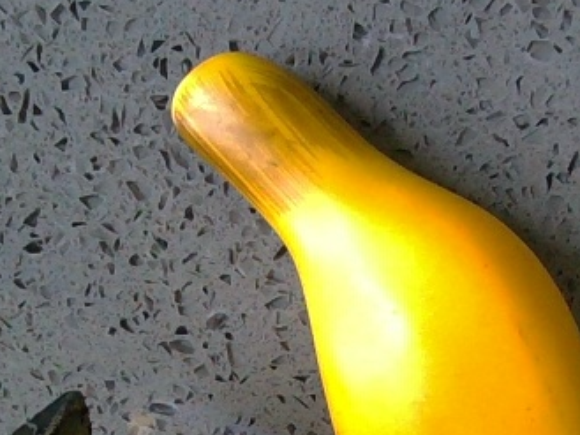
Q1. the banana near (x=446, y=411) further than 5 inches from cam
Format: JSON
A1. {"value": false}

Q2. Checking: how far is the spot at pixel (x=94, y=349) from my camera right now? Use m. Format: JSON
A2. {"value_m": 0.120}

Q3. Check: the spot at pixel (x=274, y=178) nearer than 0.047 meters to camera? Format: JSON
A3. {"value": false}

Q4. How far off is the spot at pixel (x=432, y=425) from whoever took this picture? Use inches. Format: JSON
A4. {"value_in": 3.3}

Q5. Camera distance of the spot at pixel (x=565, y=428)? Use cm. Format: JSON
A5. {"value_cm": 8.0}

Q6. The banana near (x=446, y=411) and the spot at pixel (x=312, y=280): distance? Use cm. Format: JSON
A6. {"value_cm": 2.4}

